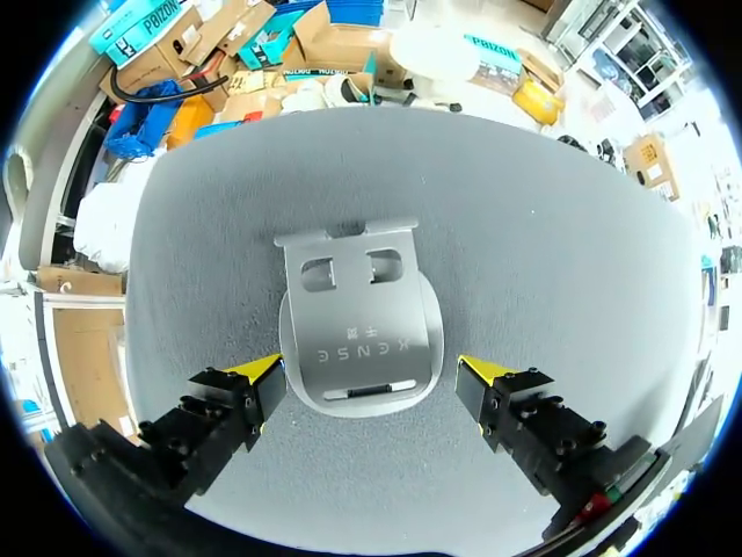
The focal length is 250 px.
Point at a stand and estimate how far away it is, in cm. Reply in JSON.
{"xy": [359, 313], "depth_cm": 10.3}
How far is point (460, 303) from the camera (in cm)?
12.4
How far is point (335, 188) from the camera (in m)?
0.126
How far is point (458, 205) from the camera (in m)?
0.129
